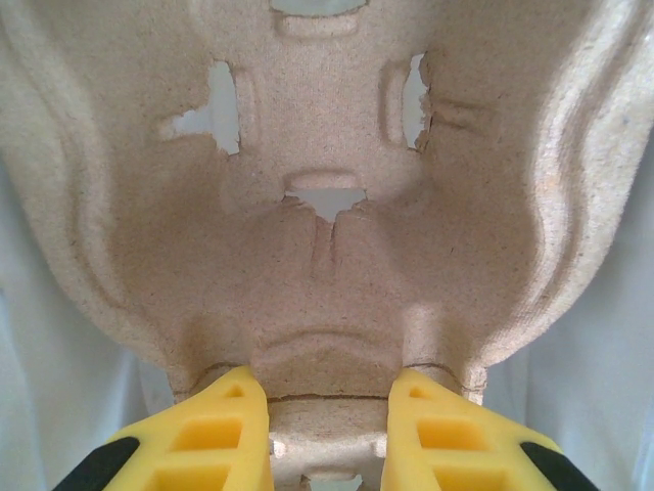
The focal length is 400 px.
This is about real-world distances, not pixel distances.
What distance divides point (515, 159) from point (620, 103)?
0.02 meters

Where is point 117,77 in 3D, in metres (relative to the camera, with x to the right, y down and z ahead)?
(-0.037, -0.030, 0.072)

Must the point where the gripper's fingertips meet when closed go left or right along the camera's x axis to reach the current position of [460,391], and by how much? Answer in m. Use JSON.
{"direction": "right", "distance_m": 0.031}

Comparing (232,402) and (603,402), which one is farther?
(603,402)

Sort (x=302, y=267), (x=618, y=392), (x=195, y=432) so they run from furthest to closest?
1. (x=618, y=392)
2. (x=302, y=267)
3. (x=195, y=432)

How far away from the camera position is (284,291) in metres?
0.09

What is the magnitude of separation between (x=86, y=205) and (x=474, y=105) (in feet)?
0.25

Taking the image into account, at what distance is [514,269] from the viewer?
78mm

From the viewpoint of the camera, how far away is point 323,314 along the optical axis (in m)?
0.08

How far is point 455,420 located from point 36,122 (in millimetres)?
86

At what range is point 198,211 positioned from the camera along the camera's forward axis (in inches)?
3.76

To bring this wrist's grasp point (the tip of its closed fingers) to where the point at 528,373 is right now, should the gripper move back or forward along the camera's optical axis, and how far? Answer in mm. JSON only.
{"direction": "forward", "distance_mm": 250}

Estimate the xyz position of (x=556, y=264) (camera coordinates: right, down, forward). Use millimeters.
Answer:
(44, 3, 74)

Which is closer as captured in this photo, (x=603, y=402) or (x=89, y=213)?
(x=89, y=213)

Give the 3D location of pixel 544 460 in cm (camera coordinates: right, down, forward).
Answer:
(3.2, 3.1, 5.8)

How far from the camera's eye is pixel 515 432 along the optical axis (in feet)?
0.21

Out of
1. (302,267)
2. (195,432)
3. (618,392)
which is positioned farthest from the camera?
(618,392)

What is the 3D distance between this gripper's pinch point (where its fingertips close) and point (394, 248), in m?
0.04

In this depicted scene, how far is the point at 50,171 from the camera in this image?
68 mm

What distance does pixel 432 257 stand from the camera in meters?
0.09

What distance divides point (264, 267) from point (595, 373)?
36.6 cm

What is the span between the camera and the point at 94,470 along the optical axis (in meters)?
0.06

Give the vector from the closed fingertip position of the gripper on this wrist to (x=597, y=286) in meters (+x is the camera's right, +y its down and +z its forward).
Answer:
(0.225, -0.001, 0.234)

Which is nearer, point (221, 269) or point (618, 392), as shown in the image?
point (221, 269)

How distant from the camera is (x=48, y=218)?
71 millimetres

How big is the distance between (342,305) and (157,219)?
0.146ft

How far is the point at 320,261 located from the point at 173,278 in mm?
33
